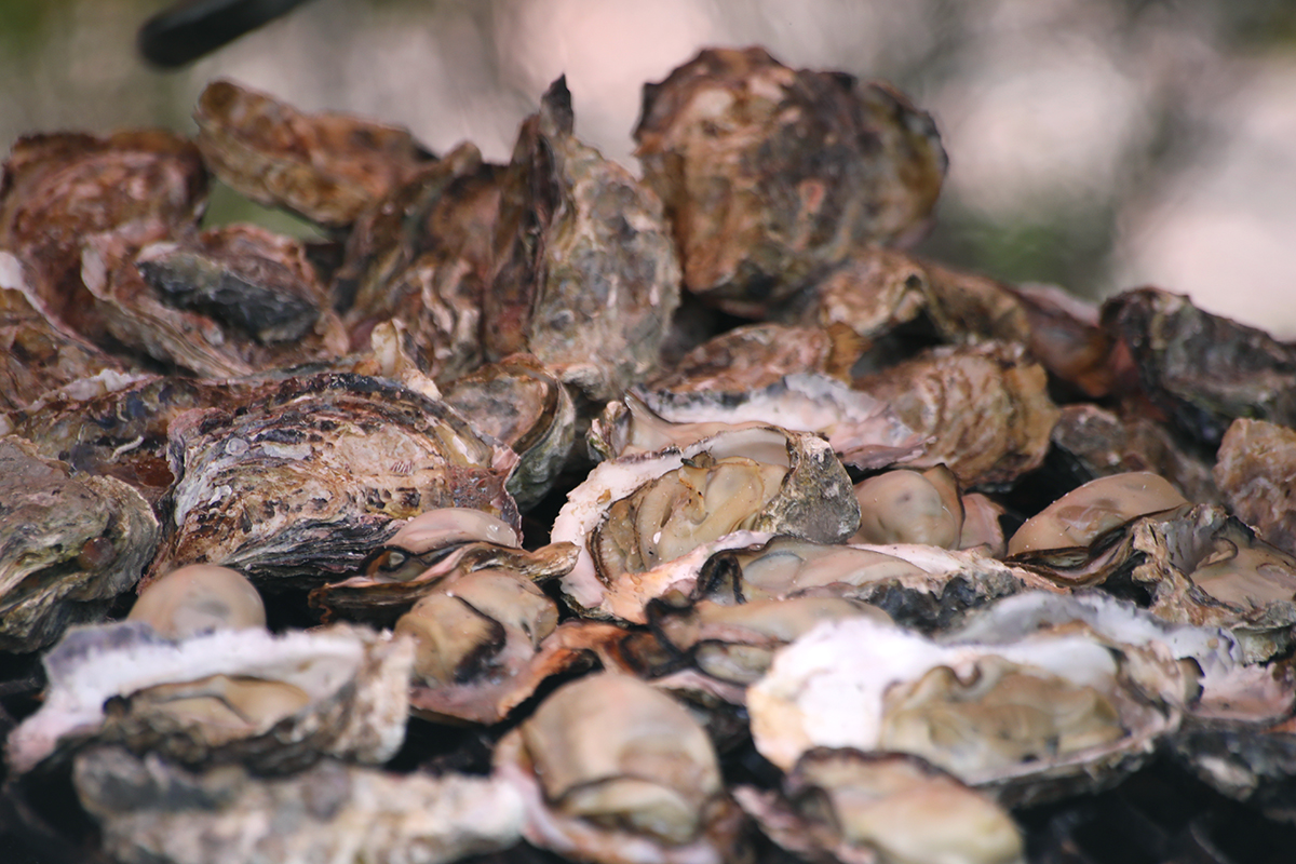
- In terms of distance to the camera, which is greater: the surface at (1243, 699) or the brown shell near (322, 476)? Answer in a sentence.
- The more distant is the brown shell near (322, 476).
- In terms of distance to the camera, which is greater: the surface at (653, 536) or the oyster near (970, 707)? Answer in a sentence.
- The more distant is the surface at (653, 536).
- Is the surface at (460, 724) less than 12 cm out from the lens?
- Nope
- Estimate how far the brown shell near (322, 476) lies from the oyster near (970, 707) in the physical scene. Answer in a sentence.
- My estimate is 16.9 cm.
